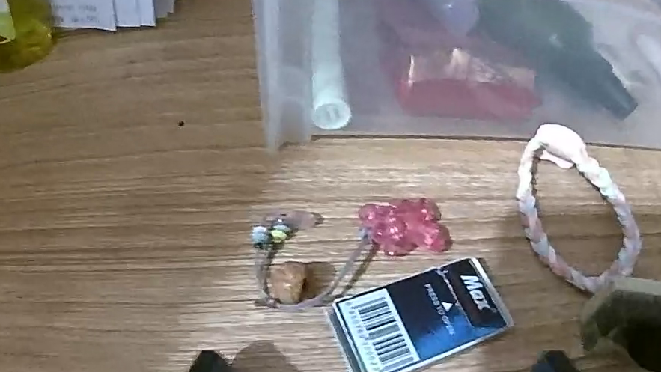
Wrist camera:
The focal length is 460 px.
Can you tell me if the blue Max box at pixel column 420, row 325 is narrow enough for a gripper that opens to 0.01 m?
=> No.
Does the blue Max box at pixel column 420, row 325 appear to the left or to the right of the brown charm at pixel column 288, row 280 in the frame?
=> Right.
